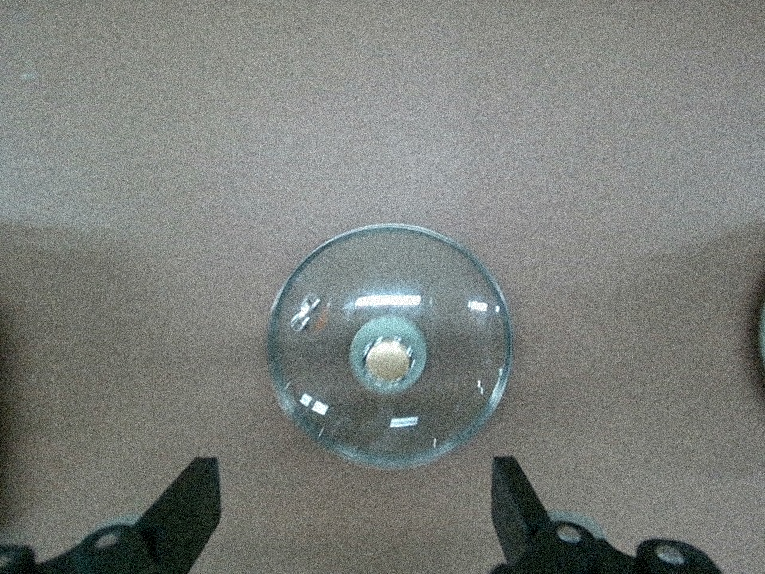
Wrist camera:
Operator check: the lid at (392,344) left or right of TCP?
Right.
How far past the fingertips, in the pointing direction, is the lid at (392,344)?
Roughly 26 cm.
